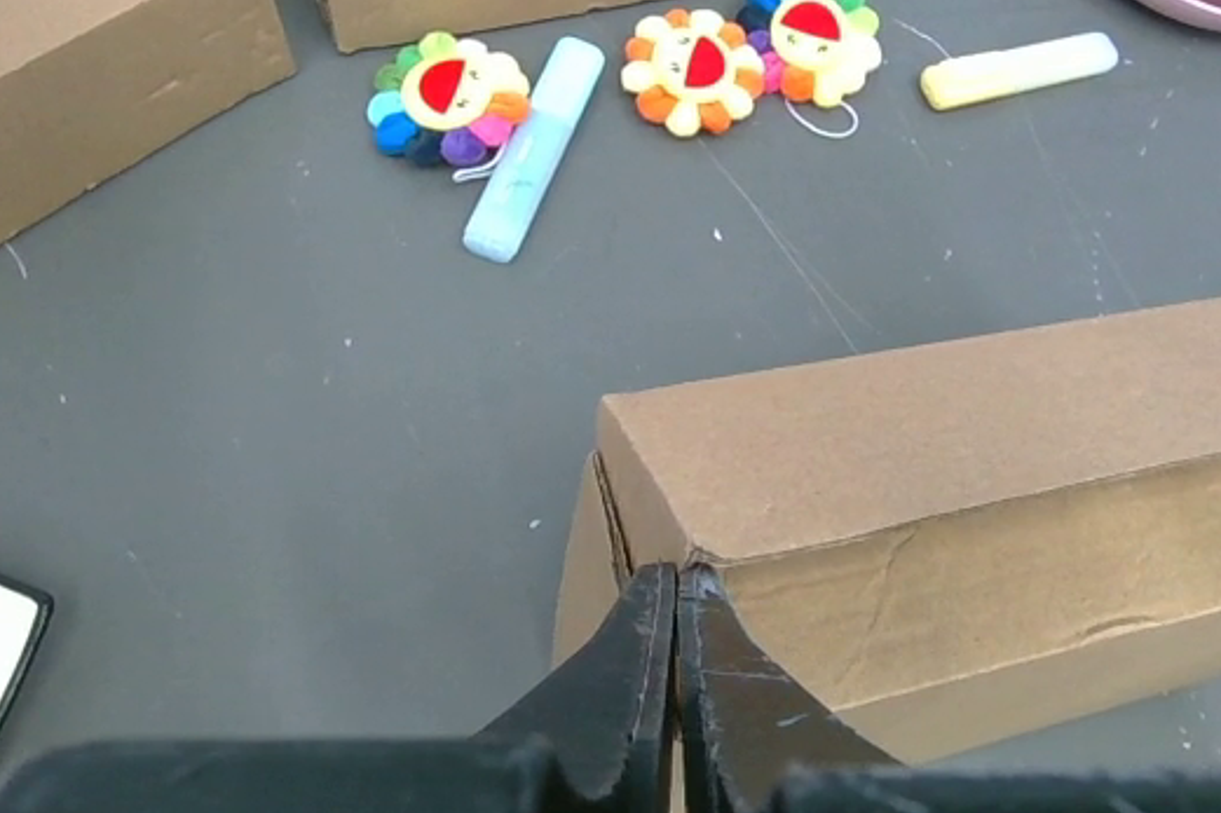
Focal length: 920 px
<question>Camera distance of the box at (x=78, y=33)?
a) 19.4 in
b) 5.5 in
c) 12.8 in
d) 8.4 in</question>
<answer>c</answer>
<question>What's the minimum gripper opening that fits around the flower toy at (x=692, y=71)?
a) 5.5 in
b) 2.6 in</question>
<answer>b</answer>
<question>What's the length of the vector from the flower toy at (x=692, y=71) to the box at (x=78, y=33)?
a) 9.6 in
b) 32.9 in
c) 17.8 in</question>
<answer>a</answer>
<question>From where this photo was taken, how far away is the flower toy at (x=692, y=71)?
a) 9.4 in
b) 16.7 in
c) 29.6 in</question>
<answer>b</answer>
